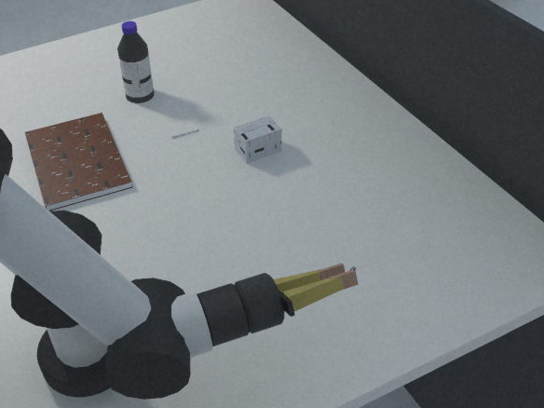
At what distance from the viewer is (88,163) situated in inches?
49.51

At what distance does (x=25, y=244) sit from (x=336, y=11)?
1.052m

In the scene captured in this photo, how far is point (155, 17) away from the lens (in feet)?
5.551

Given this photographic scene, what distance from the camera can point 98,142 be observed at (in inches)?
51.36

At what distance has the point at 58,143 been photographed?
4.267 feet

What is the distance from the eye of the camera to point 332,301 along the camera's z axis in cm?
104.5

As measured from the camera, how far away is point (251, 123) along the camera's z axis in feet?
4.205

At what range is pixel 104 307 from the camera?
0.759 meters

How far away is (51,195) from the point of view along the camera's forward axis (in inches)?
47.01

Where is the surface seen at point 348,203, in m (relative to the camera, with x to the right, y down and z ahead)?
(0.134, -0.001, 1.202)

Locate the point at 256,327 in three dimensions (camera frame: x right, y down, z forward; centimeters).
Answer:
(-1.9, 15.2, 83.6)

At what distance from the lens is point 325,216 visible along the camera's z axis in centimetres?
117.8

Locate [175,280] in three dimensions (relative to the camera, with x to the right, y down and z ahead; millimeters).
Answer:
(-154, 123, 1071)

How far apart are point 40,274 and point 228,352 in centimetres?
34.1

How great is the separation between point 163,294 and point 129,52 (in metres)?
0.684

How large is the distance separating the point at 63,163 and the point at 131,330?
580mm
